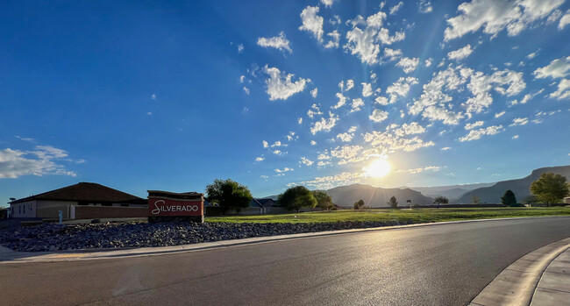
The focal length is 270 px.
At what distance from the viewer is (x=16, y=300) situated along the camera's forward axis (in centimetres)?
576

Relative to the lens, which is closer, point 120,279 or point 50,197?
point 120,279

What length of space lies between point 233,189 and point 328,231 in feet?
173

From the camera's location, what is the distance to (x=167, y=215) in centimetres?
2123

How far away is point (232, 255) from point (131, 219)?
27.6 metres

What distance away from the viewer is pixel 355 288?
6168 mm

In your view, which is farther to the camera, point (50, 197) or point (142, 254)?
point (50, 197)

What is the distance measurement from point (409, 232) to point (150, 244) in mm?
15681

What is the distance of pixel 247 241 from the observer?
14.4m

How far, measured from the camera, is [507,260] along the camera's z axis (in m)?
9.05

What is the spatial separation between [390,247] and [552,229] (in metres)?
15.9

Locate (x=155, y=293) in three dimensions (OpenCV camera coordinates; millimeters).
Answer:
(-2853, 3095, 5973)

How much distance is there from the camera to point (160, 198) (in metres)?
21.2

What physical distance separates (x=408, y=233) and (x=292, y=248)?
30.7 ft

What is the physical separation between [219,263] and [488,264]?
865 cm

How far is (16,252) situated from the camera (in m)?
12.1

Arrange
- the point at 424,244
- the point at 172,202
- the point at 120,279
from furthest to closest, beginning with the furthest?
the point at 172,202, the point at 424,244, the point at 120,279

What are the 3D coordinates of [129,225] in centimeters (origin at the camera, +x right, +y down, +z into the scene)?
(-1098, 513, 1909)

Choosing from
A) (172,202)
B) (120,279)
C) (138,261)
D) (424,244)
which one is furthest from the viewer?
(172,202)

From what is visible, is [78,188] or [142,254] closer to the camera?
[142,254]

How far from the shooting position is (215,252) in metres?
11.4

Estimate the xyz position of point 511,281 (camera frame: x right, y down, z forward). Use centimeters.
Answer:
(559, 318, 668)

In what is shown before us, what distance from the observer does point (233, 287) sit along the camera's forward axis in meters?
6.35
